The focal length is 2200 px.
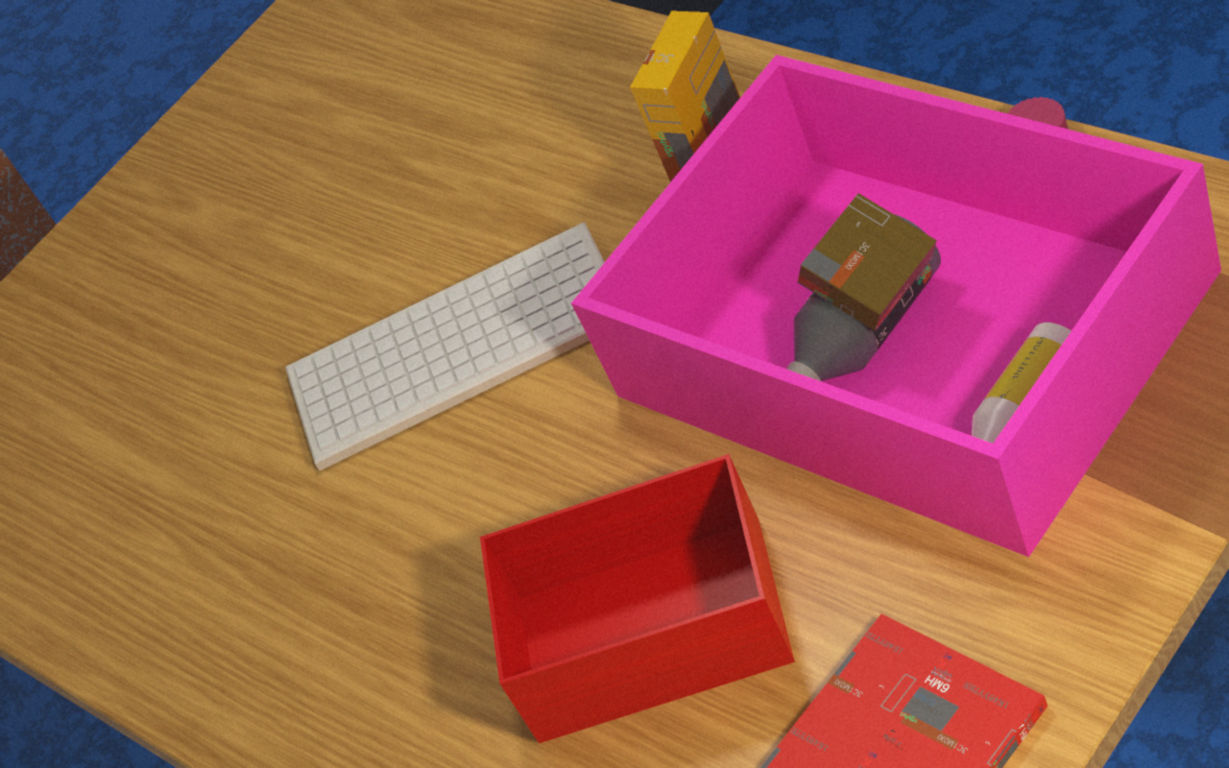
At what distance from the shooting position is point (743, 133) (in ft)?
6.091

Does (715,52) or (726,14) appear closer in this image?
(715,52)

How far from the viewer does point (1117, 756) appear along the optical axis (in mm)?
2353

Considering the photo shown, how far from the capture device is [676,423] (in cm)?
180.7

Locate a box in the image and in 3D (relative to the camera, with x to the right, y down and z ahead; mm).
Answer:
(866,261), at (198, -96, 1722)

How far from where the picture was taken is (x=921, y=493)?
1641mm

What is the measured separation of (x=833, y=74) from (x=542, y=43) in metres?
0.441

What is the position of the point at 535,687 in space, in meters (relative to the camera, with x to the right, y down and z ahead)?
(-0.058, 0.221, 1.595)

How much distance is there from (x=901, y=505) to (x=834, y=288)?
6.99 inches

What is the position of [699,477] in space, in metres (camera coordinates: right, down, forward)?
(0.064, 0.071, 1.665)

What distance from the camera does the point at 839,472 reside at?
5.572 feet

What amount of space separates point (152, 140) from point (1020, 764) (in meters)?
1.210

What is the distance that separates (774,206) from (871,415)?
379 millimetres

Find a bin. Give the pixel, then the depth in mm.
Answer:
(631,591), 1706 mm

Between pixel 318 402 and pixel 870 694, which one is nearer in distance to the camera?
pixel 870 694

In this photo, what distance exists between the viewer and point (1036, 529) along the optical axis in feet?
5.277

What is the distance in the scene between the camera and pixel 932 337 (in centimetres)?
177.4

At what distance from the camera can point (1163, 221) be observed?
5.308ft

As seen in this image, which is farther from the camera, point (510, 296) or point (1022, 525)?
point (510, 296)
